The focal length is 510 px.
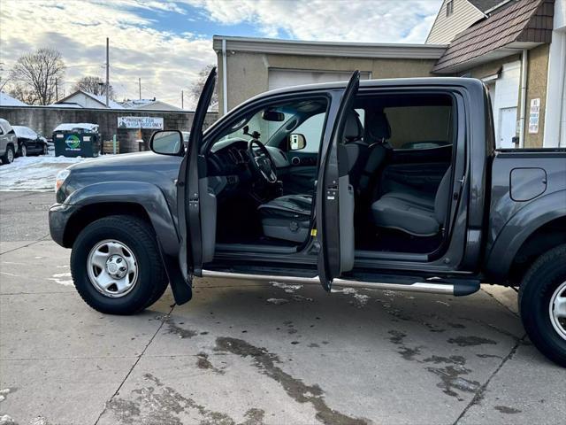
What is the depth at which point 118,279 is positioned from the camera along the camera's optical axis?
165 inches

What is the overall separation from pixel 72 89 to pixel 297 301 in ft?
268

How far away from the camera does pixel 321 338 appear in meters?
3.90

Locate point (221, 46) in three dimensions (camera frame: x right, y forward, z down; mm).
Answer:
(-1377, 11320, -3714)

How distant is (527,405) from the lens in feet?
9.70

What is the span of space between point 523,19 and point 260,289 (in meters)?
6.80

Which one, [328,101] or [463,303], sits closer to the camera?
[328,101]

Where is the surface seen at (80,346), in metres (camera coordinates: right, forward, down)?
(-1.50, 3.74, 0.99)

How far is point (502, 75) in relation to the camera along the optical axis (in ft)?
32.8

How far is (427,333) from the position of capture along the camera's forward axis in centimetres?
403

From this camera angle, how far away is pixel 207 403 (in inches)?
117

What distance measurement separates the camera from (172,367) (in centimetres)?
342

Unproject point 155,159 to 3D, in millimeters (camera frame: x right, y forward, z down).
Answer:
(-1044, 4129, -430)

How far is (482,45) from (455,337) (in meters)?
7.72

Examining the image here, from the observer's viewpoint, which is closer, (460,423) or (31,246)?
(460,423)

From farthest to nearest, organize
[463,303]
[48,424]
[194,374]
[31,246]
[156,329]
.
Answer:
[31,246] → [463,303] → [156,329] → [194,374] → [48,424]

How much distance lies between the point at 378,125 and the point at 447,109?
33.5 inches

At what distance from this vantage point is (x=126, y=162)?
13.7ft

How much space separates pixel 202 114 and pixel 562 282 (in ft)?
8.78

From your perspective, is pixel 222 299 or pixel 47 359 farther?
pixel 222 299

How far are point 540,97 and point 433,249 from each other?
6429 mm

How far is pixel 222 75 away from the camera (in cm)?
1163

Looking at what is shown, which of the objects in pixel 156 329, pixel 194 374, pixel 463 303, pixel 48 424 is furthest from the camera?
pixel 463 303
